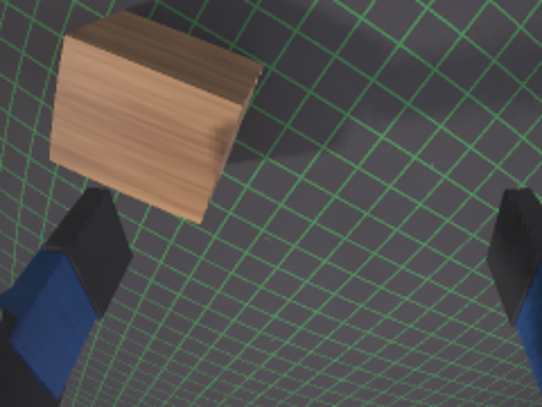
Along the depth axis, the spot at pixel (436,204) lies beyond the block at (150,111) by 5.8 cm.
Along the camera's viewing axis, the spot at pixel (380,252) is 21.2 cm out.
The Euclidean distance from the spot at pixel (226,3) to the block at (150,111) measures 5.5 cm.
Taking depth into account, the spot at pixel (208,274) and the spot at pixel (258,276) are 2.8 cm apart.
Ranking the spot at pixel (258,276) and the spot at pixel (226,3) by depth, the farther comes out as the spot at pixel (258,276).
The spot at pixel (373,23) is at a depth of 14.9 cm.
